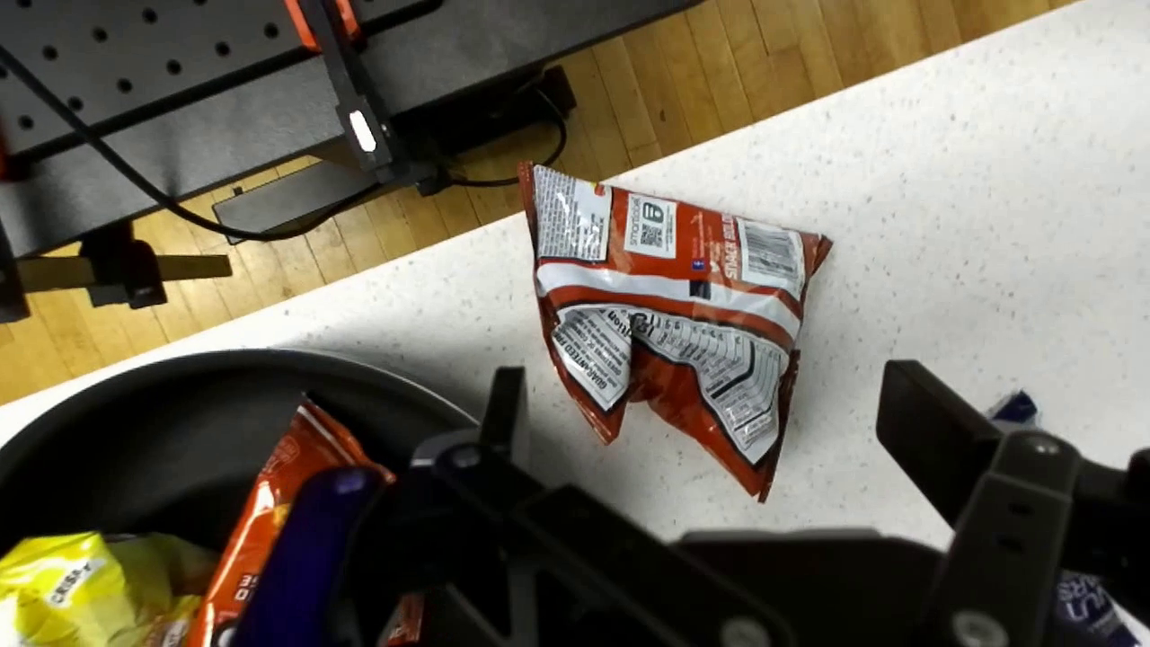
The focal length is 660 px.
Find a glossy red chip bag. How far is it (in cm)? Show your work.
Pixel: (672, 279)
Opposite edges: (539, 304), (796, 368)
Size in pixels = sqrt((796 - 539)^2 + (368 - 304)^2) = 265 px
True size: about 11.8 cm
Depth = focal length * true size / size in pixels = 660 * 11.8 / 265 = 29.4 cm
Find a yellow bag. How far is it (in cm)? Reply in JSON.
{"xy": [97, 589], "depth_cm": 25.0}
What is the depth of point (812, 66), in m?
1.176
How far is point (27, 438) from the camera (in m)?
0.257
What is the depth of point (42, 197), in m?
0.339
